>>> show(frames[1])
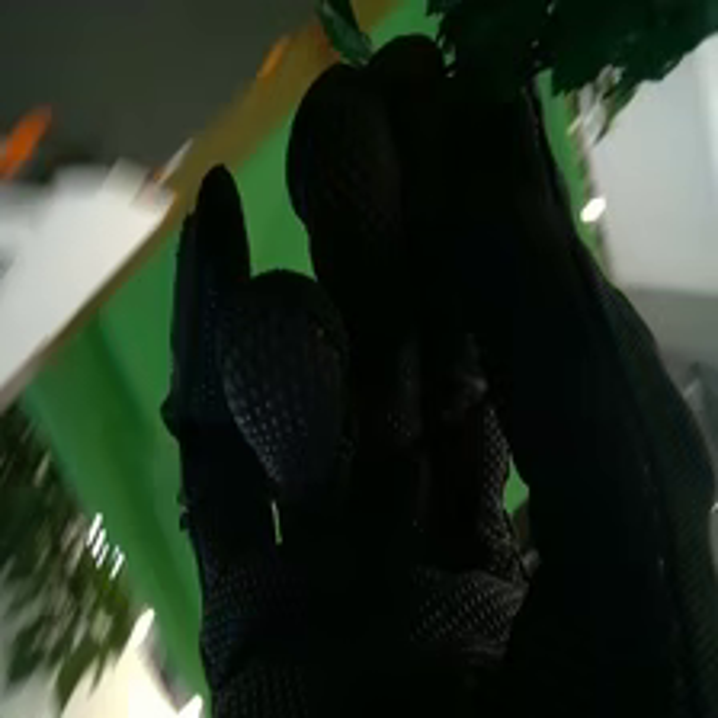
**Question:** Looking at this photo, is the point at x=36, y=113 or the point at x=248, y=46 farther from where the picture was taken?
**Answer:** It would be the point at x=248, y=46.

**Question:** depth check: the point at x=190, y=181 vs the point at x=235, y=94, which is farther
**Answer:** It's the point at x=190, y=181.

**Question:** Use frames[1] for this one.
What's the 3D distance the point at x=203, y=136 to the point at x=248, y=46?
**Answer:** About 7.3 centimetres, straight-line.

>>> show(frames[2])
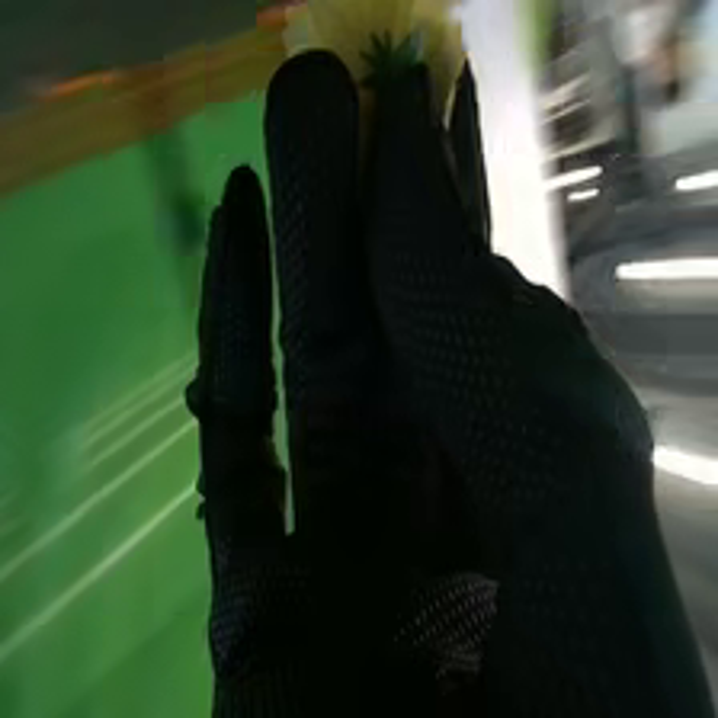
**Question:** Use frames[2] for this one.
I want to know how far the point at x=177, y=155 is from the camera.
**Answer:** Approximately 38.7 centimetres.

